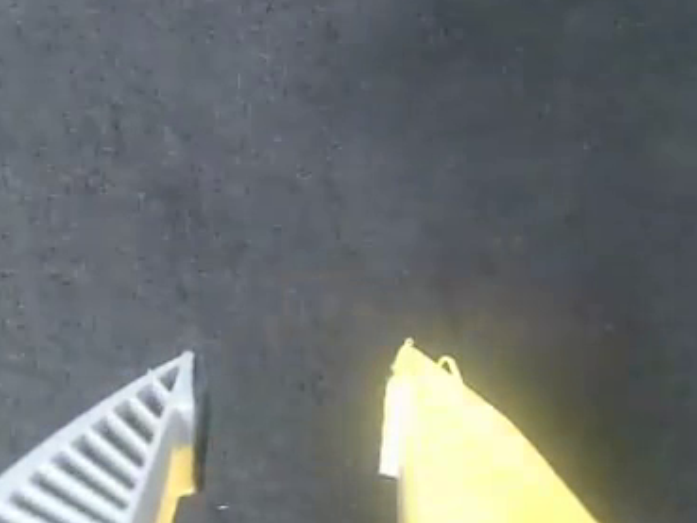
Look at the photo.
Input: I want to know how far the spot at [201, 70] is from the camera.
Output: 0.176 meters
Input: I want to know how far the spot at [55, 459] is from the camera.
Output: 0.100 meters
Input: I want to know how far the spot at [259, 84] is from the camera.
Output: 0.178 meters
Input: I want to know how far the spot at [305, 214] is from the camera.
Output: 0.187 meters
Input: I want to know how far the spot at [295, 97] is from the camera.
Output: 0.180 meters
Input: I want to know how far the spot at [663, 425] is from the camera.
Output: 0.210 meters
